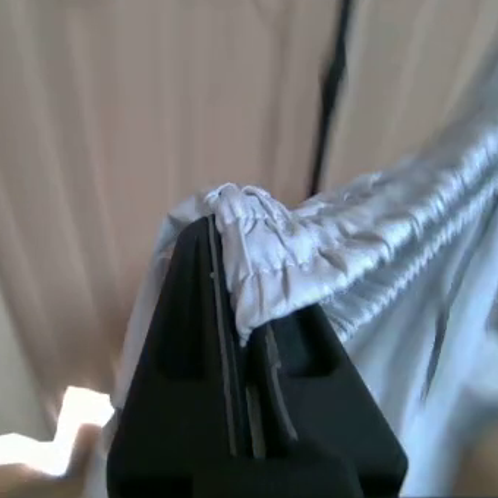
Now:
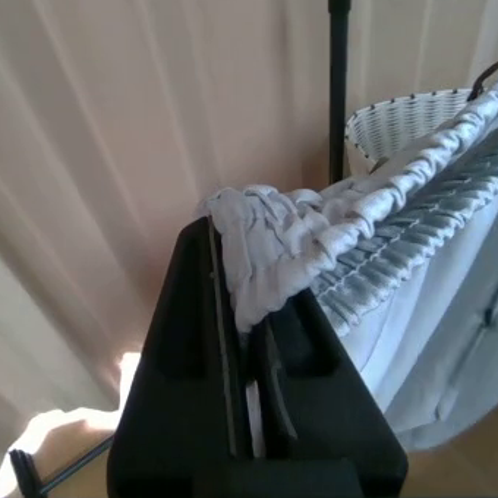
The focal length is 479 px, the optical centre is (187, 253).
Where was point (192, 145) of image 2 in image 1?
[181, 204]
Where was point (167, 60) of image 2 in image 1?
[177, 127]
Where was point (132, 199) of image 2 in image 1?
[117, 241]
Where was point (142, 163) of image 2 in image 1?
[134, 210]
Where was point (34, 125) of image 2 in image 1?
[52, 154]
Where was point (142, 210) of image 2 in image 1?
[123, 252]
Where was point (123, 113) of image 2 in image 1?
[129, 162]
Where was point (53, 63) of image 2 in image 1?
[81, 107]
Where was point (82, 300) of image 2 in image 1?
[47, 327]
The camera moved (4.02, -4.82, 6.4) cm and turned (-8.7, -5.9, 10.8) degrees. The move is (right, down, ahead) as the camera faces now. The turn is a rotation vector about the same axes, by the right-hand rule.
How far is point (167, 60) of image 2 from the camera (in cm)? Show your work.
Same point in image 1: (177, 127)
Lens distortion: small
Without the rotation = (177, 127) rotated by (8.7, 5.9, -10.8) degrees = (195, 45)
Shift in x = 195 - 167 = 28 px
Pixels from centre = 195 - 187 = 8 px
Depth = (focal length * move right - pixels from centre * move ahead) / shift = (479 * 4.02 - 8 * 6.4) / 28 = (1925.58 - 51.2) / 28 = 1874.38 / 28 = 66.9 cm
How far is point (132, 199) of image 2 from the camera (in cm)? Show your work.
Same point in image 1: (117, 241)
Lens distortion: small
Without the rotation = (117, 241) rotated by (8.7, 5.9, -10.8) degrees = (158, 177)
Shift in x = 158 - 132 = 26 px
Pixels from centre = 158 - 187 = -29 px
Depth = (focal length * move right - pixels from centre * move ahead) / shift = (479 * 4.02 - (-29) * 6.4) / 26 = (1925.58 - (-185.6)) / 26 = 2111.18 / 26 = 81.2 cm
